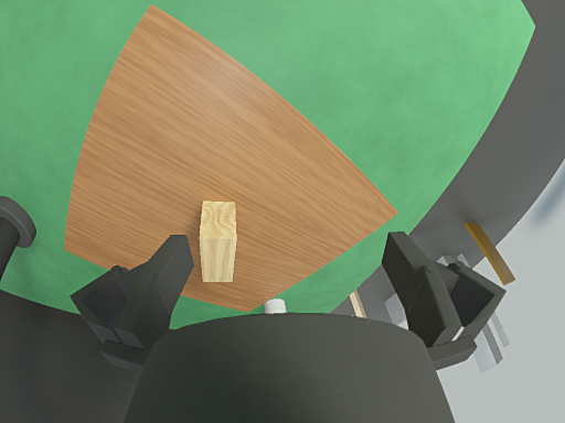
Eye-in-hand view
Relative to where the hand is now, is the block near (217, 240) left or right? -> It's left for the block near (217, 240).
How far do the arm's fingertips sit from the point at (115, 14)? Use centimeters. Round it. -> 21 cm in a straight line.
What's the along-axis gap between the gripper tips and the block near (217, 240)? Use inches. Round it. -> Approx. 3 in.
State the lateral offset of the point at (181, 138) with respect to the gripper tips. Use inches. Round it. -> 4 in left, roughly.
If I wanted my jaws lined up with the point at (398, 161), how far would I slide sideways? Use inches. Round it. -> 5 in right, more or less.
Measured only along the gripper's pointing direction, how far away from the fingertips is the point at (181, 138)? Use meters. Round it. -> 0.11 m more.
